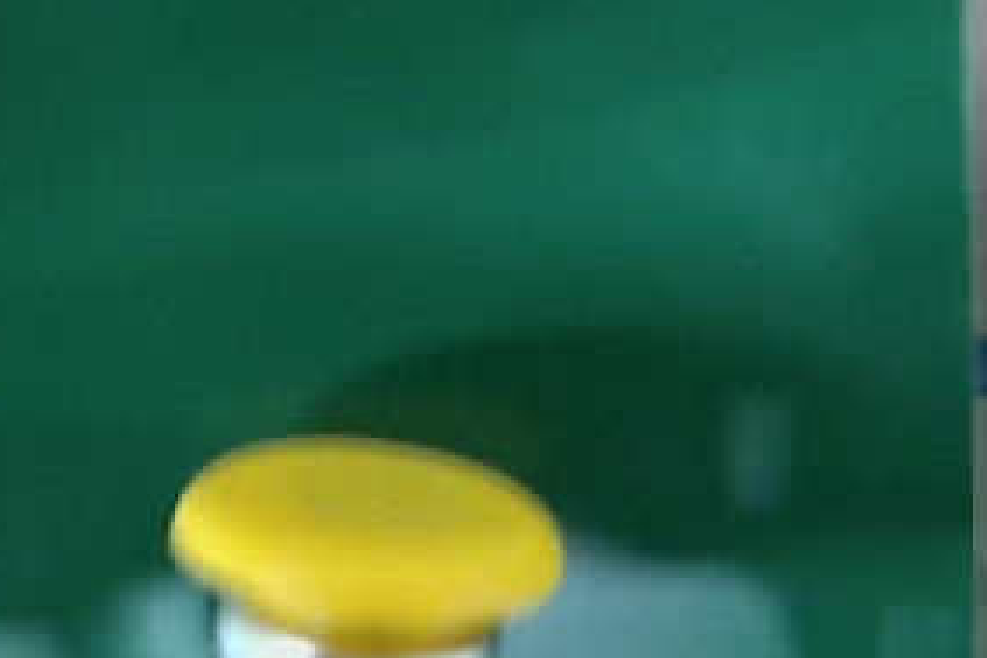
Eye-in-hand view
Operator: Guess the length of the yellow-capped button. Measure in centimeters. Just the number.
Robot: 4.4
Operator: From where this photo was taken, how far away is the yellow-capped button, in centimeters? Just the number.
Robot: 17.7
